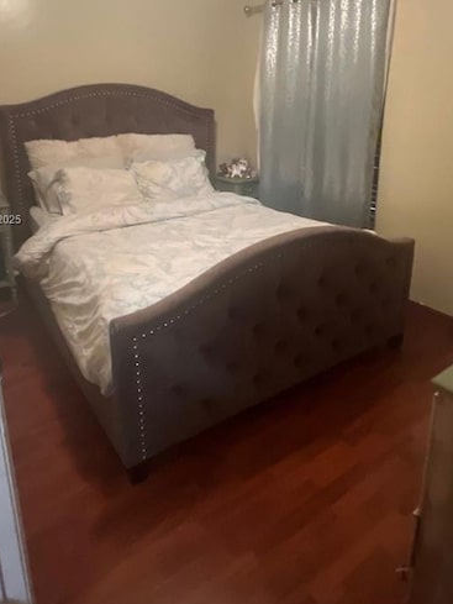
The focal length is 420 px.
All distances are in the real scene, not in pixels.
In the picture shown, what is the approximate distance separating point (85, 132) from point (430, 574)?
298cm

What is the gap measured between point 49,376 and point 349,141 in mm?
2277

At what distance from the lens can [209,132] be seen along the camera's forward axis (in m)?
3.41

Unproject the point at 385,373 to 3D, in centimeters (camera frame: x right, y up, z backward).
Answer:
(83, -34, -224)

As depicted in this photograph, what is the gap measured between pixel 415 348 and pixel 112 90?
2671mm

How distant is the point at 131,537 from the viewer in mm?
1546

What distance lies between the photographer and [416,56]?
228 centimetres

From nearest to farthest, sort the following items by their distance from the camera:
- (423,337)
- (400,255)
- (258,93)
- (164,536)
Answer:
(164,536) < (400,255) < (423,337) < (258,93)

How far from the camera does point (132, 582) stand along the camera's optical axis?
4.69 ft

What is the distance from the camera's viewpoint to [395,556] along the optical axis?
1.46 m

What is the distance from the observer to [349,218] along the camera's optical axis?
2.88 metres

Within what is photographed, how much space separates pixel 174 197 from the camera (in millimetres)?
2801

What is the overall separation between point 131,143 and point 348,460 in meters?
2.42

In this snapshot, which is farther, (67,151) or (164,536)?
(67,151)

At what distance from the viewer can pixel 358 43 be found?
242 cm

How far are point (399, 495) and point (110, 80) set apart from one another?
3.09 meters

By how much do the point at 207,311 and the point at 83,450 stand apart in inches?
31.5

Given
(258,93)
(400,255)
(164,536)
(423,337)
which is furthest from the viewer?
(258,93)

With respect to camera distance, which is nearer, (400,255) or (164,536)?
(164,536)

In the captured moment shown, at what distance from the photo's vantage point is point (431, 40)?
85.6 inches

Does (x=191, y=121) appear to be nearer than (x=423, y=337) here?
No

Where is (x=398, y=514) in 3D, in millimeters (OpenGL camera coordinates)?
(594, -700, -1581)

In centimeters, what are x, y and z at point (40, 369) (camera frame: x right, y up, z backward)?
(-95, -31, -237)
